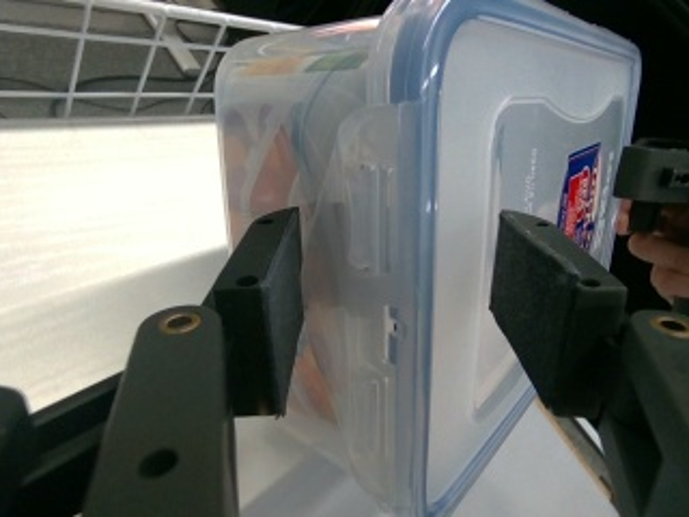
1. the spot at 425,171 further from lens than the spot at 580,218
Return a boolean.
false
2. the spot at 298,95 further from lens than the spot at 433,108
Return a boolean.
true
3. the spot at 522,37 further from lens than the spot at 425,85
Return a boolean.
true
